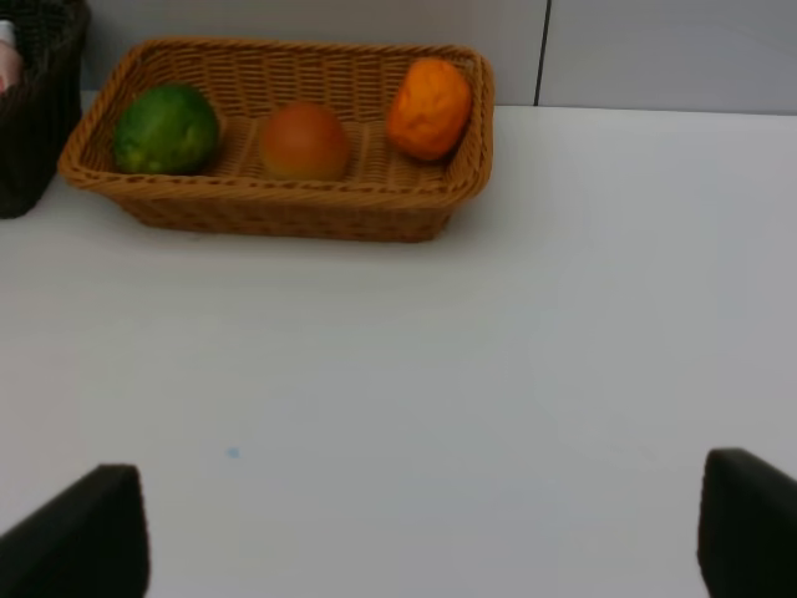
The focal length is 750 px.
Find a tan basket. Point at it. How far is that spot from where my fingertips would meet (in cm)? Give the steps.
Where the fingertips would meet: at (426, 497), depth ≈ 12.0 cm
Tan basket: at (288, 212), depth ≈ 52.5 cm
Ahead = object depth - fingertip depth = 52.5 - 12.0 = 40.5 cm
Right of the fingertips ≈ -8.1 cm
Down from the fingertips ≈ -9.5 cm
Straight-line distance = √(ahead² + right² + down²) = √(40.5² + (-8.1)² + (-9.5)²) = 42.4 cm
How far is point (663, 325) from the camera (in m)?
0.50
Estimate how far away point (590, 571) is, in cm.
38.3
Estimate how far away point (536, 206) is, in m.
0.59
